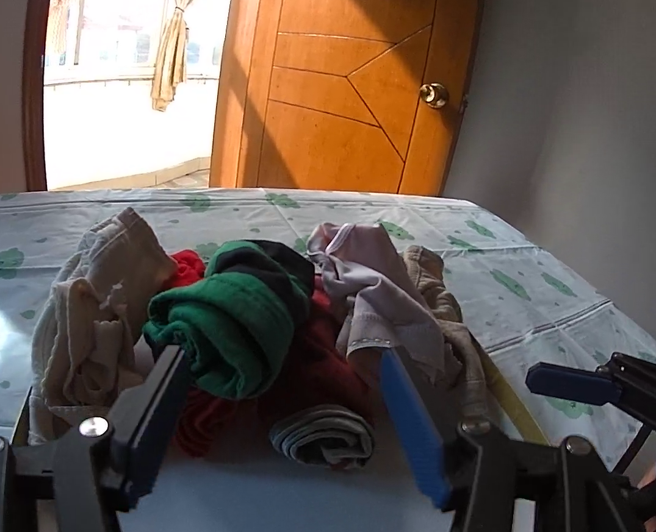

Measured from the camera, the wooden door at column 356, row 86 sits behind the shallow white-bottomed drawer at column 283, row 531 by 82.3 cm.
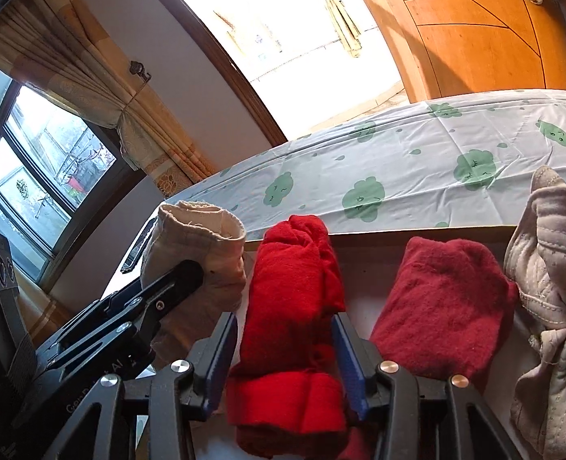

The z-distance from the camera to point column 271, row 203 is 31.1 cm.
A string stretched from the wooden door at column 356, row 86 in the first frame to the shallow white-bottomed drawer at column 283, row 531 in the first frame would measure 104.8 cm.
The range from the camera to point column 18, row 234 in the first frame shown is 30.7 cm.
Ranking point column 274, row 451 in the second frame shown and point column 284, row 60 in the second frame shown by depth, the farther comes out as point column 284, row 60 in the second frame shown.
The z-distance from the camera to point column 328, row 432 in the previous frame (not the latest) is 16.8 cm.
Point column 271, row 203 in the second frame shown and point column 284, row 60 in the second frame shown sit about 238.4 cm from each other.
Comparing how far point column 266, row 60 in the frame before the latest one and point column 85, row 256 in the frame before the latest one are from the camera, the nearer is point column 85, row 256 in the frame before the latest one.
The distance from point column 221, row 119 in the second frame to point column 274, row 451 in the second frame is 103.7 cm.
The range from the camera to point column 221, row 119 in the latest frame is 92.3 cm.
